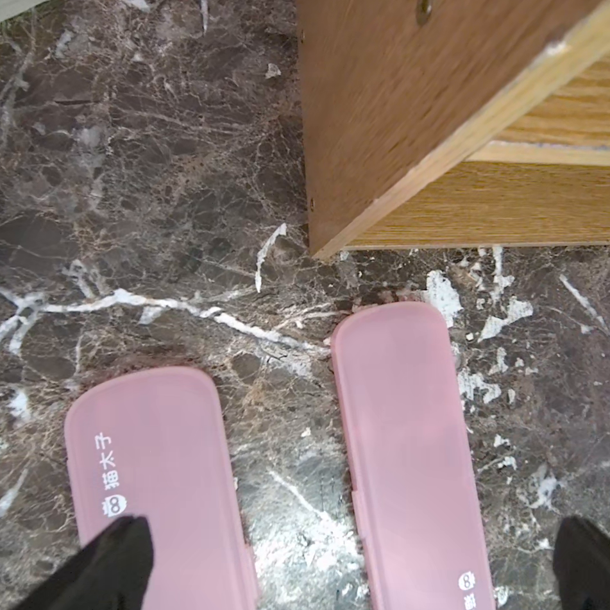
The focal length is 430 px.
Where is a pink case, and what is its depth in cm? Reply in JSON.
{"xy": [392, 357], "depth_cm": 26.1}
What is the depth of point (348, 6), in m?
0.179
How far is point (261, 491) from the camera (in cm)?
25.2
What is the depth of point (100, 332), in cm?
23.4
